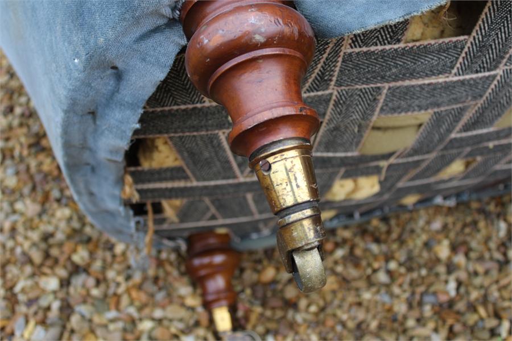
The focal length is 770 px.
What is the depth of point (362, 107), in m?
0.380
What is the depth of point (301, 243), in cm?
28.7
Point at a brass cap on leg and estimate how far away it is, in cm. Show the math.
Location: (294, 208)
Edge pixels: (279, 141), (312, 290)
Size in pixels = √((312 - 279)² + (290 - 141)²) = 153 px
Real size ≈ 5.8 cm
Distance from the camera = focal length · real size / size in pixels = 770 · 5.8 / 153 = 29.2 cm
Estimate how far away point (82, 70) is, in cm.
31.3
